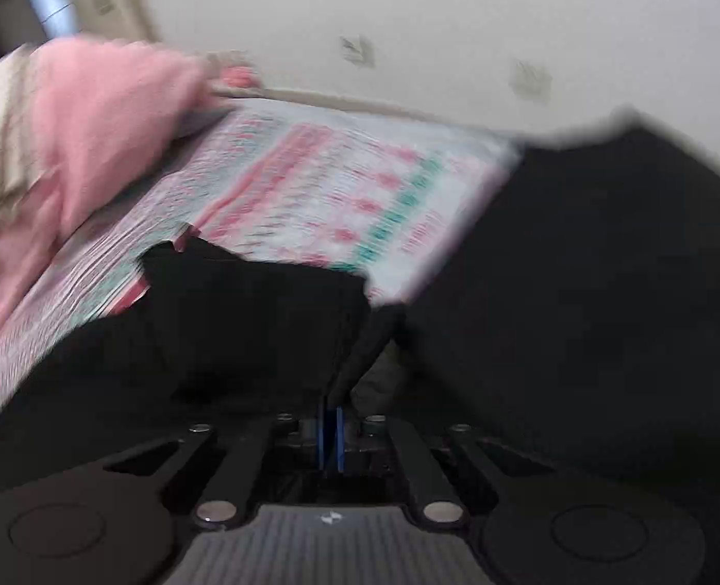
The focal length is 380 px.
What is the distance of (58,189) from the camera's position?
29.0cm

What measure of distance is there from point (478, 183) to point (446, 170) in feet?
0.091

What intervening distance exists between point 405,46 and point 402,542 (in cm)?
108.1

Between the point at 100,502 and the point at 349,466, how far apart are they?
6.1 centimetres

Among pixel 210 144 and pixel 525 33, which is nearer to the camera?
pixel 210 144

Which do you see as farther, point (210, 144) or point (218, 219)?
point (210, 144)

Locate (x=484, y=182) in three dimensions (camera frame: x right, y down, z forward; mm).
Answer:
(84, -74, 244)

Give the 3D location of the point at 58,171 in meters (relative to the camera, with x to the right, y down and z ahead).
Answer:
(-0.301, -0.129, 0.288)

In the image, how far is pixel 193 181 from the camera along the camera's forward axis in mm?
345

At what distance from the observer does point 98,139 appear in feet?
0.964

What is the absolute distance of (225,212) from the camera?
30.6 cm

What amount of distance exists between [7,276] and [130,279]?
16.1 centimetres

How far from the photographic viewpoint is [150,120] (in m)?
0.320

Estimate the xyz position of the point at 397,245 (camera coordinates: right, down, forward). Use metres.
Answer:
(0.024, -0.030, 0.244)

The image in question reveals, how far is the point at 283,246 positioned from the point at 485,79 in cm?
82.0

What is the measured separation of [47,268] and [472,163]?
0.406 m

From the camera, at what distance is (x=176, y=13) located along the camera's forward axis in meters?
1.209

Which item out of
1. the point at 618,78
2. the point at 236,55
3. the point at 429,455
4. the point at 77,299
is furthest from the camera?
the point at 618,78

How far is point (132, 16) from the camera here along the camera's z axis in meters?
1.271

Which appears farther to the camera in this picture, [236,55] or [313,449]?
[236,55]

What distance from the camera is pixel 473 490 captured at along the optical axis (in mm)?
68

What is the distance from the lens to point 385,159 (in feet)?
0.945

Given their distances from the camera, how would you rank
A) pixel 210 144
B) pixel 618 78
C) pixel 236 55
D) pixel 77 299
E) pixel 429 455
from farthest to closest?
pixel 618 78, pixel 236 55, pixel 210 144, pixel 77 299, pixel 429 455
